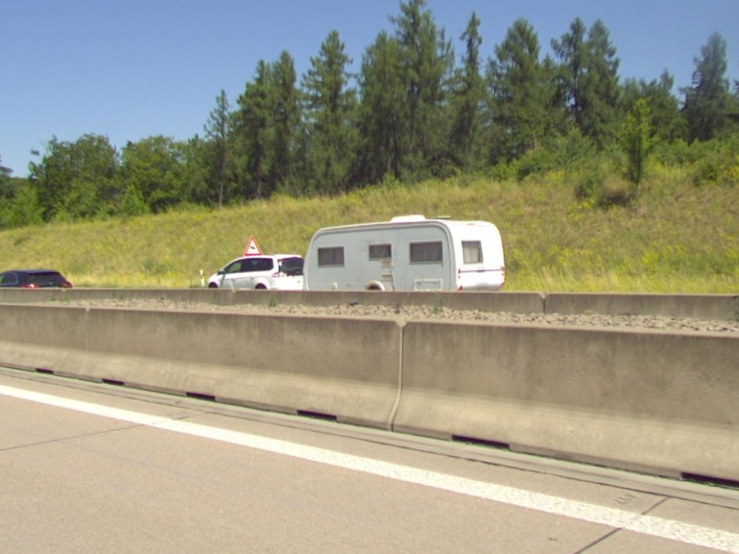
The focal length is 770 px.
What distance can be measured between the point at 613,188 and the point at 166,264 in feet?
97.7

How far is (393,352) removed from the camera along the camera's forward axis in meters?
7.31

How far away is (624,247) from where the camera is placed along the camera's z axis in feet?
103

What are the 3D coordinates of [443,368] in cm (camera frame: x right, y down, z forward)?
(67, 80, 697)

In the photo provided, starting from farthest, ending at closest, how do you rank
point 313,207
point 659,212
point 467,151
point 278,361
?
point 467,151, point 313,207, point 659,212, point 278,361

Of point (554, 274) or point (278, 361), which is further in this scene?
point (554, 274)

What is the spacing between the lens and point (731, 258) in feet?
90.2

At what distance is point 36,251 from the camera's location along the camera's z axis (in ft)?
228

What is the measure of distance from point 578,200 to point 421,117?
4562 cm

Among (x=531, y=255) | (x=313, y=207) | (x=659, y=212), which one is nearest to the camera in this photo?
(x=531, y=255)

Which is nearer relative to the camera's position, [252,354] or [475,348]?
[475,348]

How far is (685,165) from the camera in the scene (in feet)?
110

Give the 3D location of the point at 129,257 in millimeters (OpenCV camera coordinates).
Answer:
(-17555, -1414, 57061)

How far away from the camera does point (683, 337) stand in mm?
5514

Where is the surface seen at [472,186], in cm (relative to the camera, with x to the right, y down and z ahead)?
(567, -482, 4240)

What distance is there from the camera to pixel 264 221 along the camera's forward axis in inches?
2038

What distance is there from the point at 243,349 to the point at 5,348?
6194 millimetres

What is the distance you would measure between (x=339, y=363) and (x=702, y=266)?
2373 cm

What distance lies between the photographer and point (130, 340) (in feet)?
34.3

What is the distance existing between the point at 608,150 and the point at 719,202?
10.5 m

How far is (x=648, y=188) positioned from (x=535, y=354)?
30.4 metres

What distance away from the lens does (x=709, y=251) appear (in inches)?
1112

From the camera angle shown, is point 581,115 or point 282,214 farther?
point 581,115
